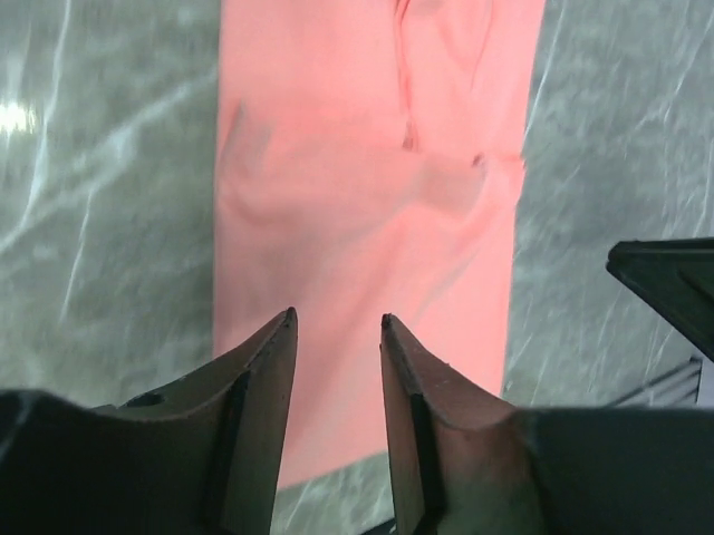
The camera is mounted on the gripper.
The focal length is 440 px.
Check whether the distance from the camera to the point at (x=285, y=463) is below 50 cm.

yes

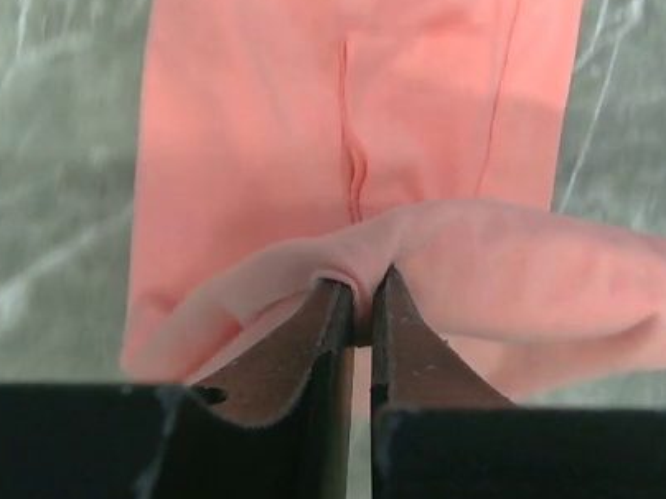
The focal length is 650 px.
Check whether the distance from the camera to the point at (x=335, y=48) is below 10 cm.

no

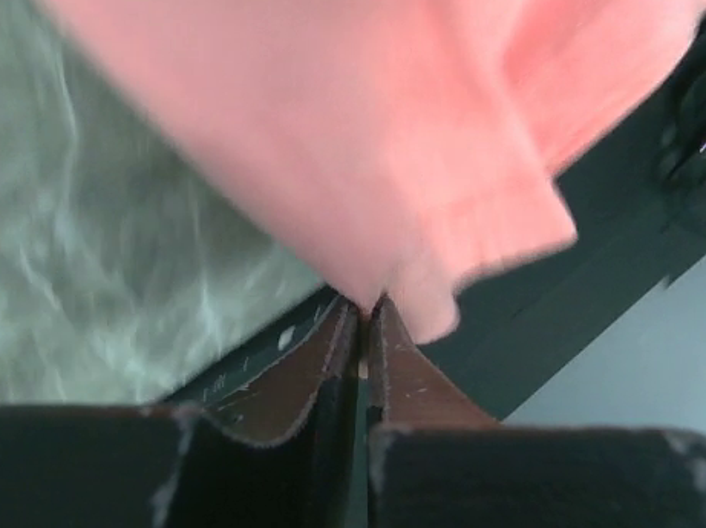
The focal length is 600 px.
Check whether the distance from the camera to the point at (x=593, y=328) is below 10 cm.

no

